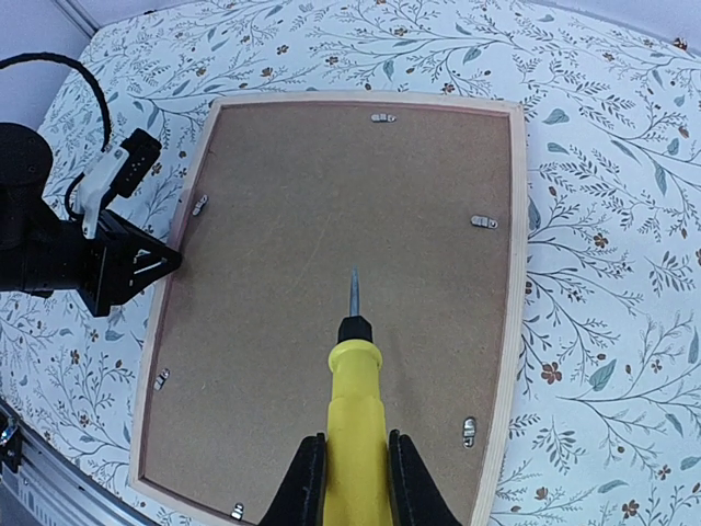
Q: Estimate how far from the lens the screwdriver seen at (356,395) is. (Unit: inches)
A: 4.2 in or so.
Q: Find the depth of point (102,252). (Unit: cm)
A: About 23.9 cm.
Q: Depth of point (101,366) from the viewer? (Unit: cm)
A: It's 34.2 cm away.
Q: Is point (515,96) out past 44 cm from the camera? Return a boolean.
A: false
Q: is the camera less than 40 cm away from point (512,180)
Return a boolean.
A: true
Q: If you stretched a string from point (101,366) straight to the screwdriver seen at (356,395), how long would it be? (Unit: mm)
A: 376 mm or so.
